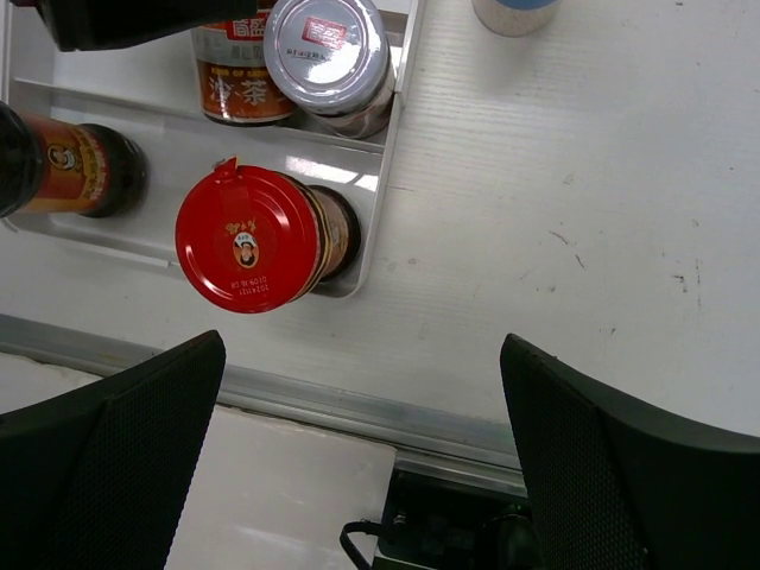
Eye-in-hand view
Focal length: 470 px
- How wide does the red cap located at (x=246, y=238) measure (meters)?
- It measures about 0.063 meters.
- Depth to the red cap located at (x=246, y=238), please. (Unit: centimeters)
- The depth is 19.9 centimeters.
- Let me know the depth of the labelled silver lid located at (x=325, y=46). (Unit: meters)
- Somewhere near 0.224 meters.
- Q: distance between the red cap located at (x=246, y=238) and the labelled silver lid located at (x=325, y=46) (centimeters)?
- Approximately 10.4 centimeters.
